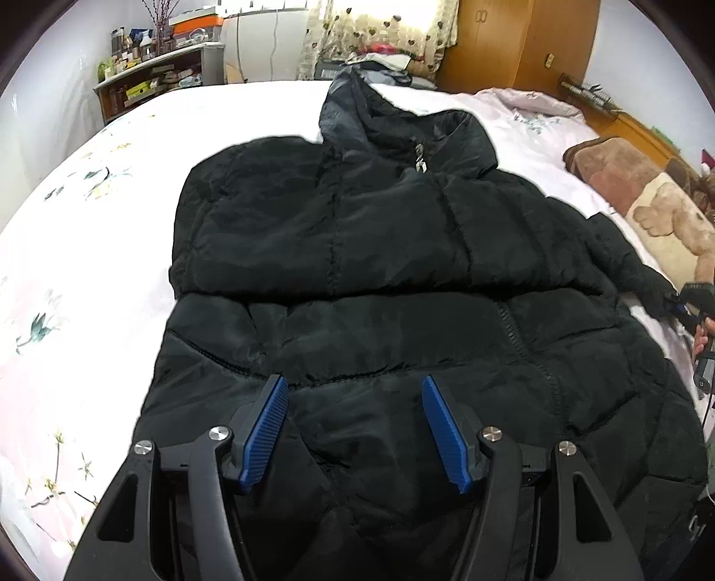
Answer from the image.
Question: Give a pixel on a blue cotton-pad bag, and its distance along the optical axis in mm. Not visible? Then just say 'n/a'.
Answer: n/a

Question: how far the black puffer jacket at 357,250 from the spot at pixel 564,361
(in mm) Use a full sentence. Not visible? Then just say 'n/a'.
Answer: The estimated distance from the spot at pixel 564,361 to the black puffer jacket at 357,250 is 161 mm.

